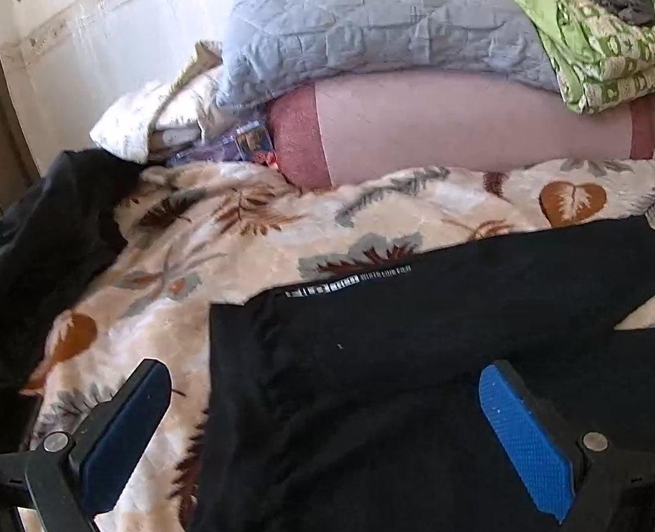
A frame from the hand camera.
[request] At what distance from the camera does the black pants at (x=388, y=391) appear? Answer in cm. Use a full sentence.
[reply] From the lens, the black pants at (x=388, y=391) is about 24.9 centimeters away.
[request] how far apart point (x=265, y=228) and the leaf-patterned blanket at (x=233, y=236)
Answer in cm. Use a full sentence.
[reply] The Euclidean distance from point (x=265, y=228) to the leaf-patterned blanket at (x=233, y=236) measures 4.7 centimeters.
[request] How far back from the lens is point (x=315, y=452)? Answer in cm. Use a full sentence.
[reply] The z-distance from the camera to point (x=315, y=452) is 21.9 centimeters.
